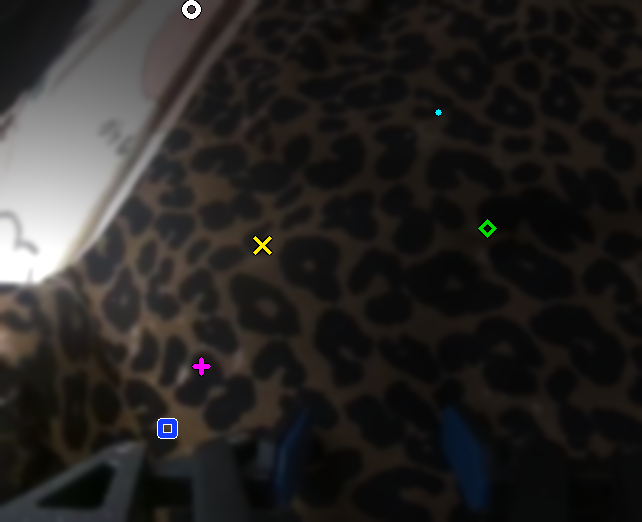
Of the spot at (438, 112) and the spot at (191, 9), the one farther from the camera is the spot at (191, 9).
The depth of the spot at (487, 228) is 167 mm.
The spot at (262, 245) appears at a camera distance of 188 mm.
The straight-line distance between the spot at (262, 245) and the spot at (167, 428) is 74 mm.
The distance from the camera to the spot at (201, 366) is 175 mm.
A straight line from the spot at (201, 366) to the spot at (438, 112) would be 134 mm long.
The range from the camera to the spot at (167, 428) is 166 mm.
